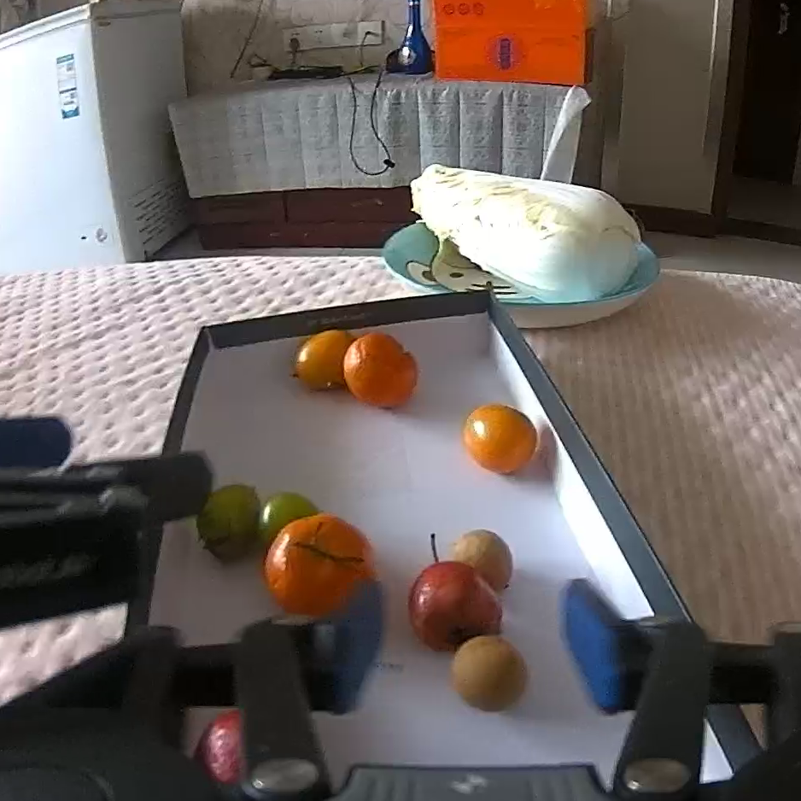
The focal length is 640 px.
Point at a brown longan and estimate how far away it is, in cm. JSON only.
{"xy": [489, 672], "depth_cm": 17.0}
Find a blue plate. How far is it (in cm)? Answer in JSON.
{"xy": [583, 307], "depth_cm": 39.6}
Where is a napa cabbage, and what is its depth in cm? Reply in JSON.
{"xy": [532, 232], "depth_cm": 39.9}
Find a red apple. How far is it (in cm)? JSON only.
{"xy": [451, 604], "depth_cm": 20.6}
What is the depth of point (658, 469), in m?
0.30
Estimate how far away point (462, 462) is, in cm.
30.3
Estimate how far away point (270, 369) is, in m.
0.35
